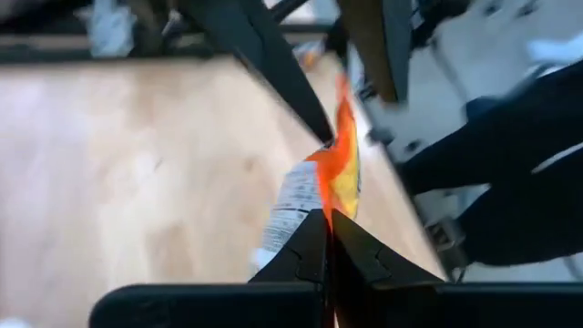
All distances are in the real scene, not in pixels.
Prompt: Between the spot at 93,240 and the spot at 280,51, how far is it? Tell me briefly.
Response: Looks like 37.7 centimeters.

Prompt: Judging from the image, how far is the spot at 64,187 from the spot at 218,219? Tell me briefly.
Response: Close to 19.6 centimeters.

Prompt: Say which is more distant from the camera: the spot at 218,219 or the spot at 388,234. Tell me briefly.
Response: The spot at 388,234, I'd say.

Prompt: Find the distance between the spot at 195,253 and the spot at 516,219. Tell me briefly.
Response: They're about 71.6 centimeters apart.

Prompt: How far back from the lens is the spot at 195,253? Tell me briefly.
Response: Its depth is about 38.4 centimeters.

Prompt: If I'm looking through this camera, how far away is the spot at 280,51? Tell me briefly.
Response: Around 9.2 centimeters.

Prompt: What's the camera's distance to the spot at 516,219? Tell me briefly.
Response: Its depth is about 68.5 centimeters.

